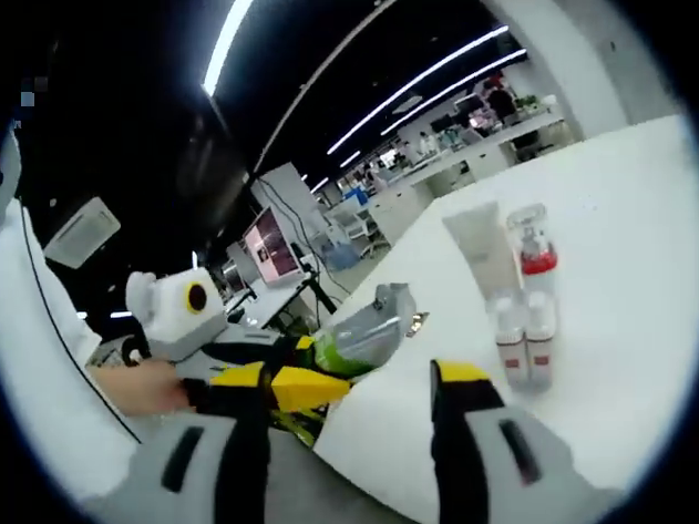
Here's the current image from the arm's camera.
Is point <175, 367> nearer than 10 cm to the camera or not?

No

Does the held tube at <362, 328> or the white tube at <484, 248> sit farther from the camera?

white tube

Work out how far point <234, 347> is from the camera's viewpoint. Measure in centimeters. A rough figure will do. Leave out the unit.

17

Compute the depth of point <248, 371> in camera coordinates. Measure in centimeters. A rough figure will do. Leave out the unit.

9

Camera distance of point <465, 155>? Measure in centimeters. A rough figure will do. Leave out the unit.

219

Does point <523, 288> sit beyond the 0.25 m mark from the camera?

No

